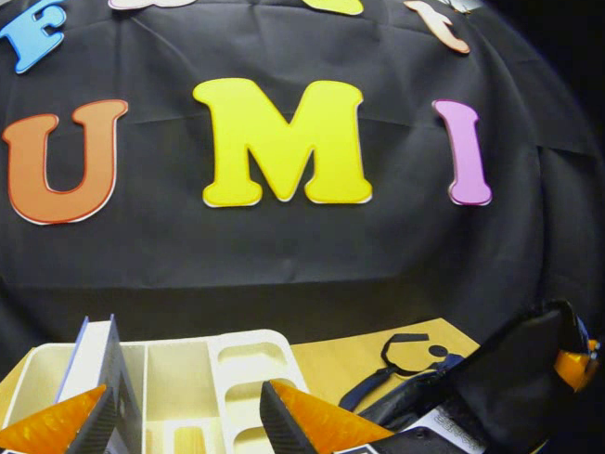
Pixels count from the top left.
farther from viewpoint pixel [418, 326] vs pixel [289, 330]: Pixel [418, 326]
proximity winner pixel [212, 84] vs pixel [424, 200]: Pixel [212, 84]
depth at pixel [315, 253]: 0.590 m
sensor-to-pixel [53, 199] distance: 0.413 m
distance from camera to pixel [362, 312]: 0.647 m
pixel [362, 312] → pixel [53, 199] length: 0.717 m
pixel [424, 200]–pixel [289, 330] distance: 0.443 m
